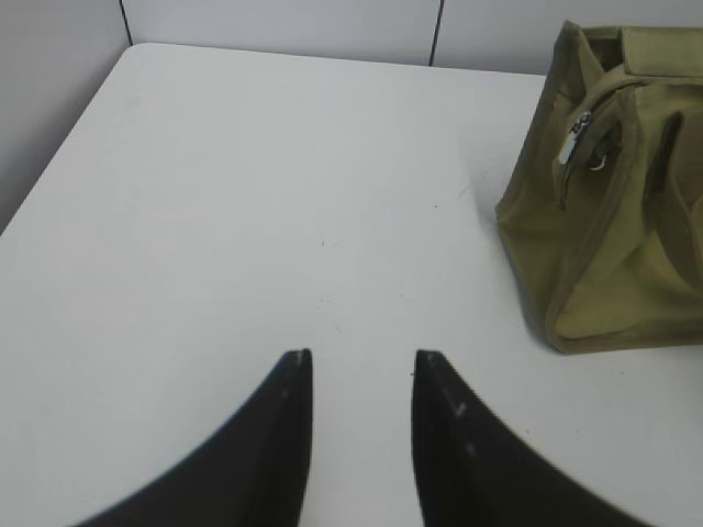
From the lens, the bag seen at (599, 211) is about 38.0cm away.
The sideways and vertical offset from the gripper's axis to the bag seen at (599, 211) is 16.7cm to the right and 3.6cm down.
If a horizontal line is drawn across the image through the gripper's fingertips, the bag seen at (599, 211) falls above it.
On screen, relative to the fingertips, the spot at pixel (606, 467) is lower.
